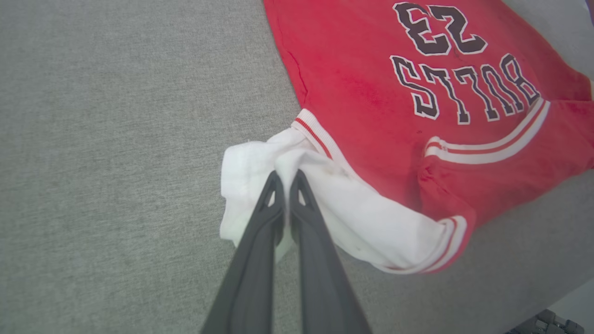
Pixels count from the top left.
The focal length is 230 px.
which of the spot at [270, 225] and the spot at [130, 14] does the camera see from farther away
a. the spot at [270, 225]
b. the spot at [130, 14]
b

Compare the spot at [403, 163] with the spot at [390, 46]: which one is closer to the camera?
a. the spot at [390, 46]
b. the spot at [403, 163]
b

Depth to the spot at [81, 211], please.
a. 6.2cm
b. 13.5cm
b

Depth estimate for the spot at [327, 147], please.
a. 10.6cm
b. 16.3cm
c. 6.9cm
b

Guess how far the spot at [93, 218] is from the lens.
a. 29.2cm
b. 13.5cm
b

